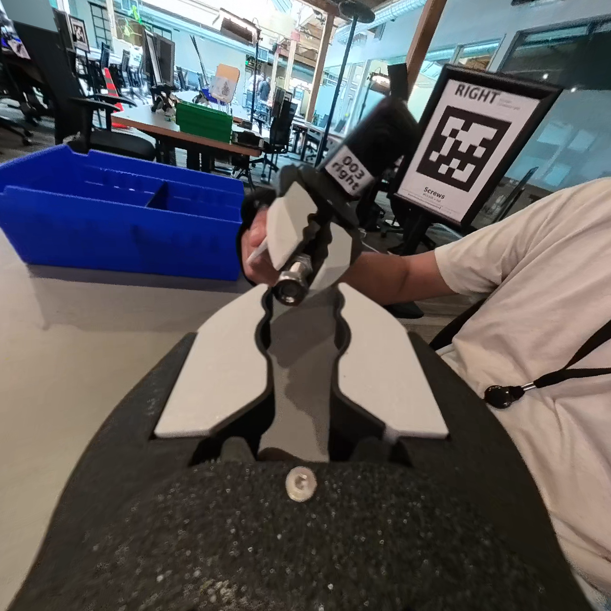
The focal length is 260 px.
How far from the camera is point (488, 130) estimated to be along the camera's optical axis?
1.930 feet

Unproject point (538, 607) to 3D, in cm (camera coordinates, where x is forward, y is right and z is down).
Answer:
(3.6, 3.3, 4.3)

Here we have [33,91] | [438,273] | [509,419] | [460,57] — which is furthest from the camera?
[460,57]

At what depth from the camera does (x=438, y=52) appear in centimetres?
421.8

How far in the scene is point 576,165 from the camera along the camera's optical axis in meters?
2.974

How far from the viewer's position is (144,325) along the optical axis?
298 mm

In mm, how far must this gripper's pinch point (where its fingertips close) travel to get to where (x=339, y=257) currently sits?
54

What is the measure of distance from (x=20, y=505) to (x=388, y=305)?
55.3 centimetres

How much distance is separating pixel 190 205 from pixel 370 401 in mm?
540

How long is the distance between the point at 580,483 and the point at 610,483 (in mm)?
24

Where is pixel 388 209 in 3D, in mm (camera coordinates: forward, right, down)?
(3986, 1289, -1487)

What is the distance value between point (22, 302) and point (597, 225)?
2.281 ft

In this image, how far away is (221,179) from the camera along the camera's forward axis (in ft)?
1.589

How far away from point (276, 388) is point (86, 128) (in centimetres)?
214.7

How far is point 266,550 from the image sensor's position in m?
0.041

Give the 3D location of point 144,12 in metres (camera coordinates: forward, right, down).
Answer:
(4.550, -2.861, -5.200)

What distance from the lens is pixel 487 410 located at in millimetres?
66

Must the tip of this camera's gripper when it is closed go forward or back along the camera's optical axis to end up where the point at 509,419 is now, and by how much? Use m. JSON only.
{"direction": "forward", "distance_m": 0.212}

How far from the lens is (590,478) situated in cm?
29.0

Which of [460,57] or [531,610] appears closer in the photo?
[531,610]

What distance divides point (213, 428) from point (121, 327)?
0.955ft

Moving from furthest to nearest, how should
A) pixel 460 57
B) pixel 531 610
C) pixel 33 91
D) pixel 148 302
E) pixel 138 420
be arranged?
pixel 460 57 > pixel 33 91 > pixel 148 302 > pixel 138 420 > pixel 531 610

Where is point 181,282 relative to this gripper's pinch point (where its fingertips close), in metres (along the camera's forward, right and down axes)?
(0.232, -0.180, -0.024)

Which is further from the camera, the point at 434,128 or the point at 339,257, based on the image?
the point at 434,128

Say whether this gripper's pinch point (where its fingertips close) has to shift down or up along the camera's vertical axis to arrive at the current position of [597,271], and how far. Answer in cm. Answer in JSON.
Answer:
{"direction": "up", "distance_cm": 3.3}

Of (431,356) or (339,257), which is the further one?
(339,257)

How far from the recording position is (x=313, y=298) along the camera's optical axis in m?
0.422
